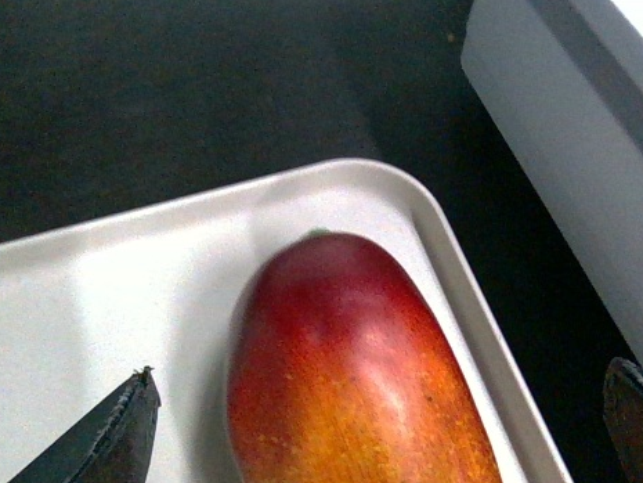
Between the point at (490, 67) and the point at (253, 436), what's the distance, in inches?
5.5in
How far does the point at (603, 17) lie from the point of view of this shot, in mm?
130mm
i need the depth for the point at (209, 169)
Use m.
0.219m
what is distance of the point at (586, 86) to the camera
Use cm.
14.0cm
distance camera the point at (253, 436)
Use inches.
4.7in
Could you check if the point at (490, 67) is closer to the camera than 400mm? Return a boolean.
True
